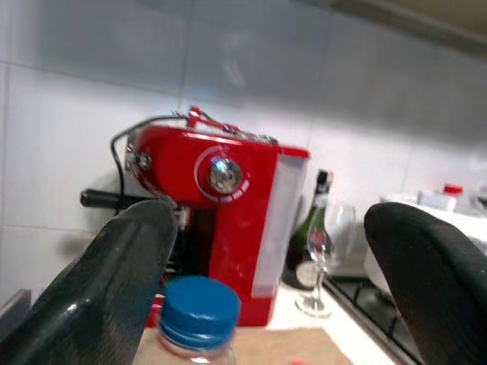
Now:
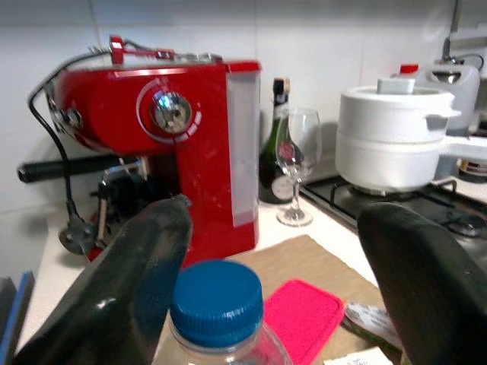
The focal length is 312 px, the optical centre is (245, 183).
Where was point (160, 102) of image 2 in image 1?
[217, 164]
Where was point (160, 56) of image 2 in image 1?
[226, 129]
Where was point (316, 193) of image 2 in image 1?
[340, 289]
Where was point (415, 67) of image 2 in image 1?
[460, 189]
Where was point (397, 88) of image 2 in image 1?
[438, 203]
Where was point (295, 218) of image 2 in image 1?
[314, 308]
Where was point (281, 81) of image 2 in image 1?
[326, 173]
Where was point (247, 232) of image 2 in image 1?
[262, 308]
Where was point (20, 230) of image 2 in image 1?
[57, 248]
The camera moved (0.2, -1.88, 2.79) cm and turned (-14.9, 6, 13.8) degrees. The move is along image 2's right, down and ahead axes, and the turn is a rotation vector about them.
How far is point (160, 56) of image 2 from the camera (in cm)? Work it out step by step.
Match in image 1: (226, 129)
Lens distortion: small
Without the rotation = (226, 129) rotated by (14.9, -6, -13.8) degrees = (166, 50)
Parallax in x = 166 - 160 = 6 px, too small to triangulate
Estimated depth ~ 40.0 cm
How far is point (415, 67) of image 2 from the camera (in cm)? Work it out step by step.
Match in image 1: (460, 189)
Lens distortion: small
Without the rotation = (460, 189) rotated by (14.9, -6, -13.8) degrees = (410, 62)
Parallax in x = 410 - 415 = -5 px, too small to triangulate
Estimated depth ~ 74.4 cm
